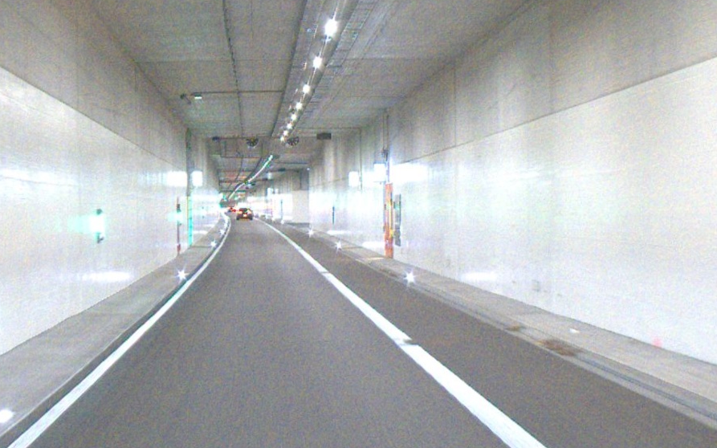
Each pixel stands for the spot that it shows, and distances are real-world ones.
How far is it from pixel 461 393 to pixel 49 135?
26.8 feet

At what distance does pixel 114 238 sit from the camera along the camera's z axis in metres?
24.7

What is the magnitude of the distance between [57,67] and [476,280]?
503 inches

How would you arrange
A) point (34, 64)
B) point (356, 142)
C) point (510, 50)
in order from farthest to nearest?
point (356, 142)
point (510, 50)
point (34, 64)

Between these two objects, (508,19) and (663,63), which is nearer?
(663,63)

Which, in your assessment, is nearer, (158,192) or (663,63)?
(663,63)

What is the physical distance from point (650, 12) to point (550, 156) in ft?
18.7

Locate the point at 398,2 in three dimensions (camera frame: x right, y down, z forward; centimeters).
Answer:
(70, -371, 2282)

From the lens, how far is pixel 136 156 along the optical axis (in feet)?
99.1

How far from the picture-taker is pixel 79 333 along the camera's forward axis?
16071 mm

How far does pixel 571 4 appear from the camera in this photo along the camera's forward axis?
19.6 m

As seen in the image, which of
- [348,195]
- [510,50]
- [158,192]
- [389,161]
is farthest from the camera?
[348,195]

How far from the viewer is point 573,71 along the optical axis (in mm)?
19390

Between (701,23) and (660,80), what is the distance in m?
1.50

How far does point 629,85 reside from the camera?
653 inches

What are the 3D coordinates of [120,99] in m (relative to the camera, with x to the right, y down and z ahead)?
(-4.89, -2.43, 26.48)

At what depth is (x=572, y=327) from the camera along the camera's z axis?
17.4 metres

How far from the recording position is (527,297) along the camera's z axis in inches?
905

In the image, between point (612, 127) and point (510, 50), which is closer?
point (612, 127)

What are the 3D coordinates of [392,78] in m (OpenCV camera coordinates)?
(0.92, -3.85, 35.98)

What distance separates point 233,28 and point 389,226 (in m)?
19.9

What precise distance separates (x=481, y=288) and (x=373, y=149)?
1005 inches

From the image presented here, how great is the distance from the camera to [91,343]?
1499 cm
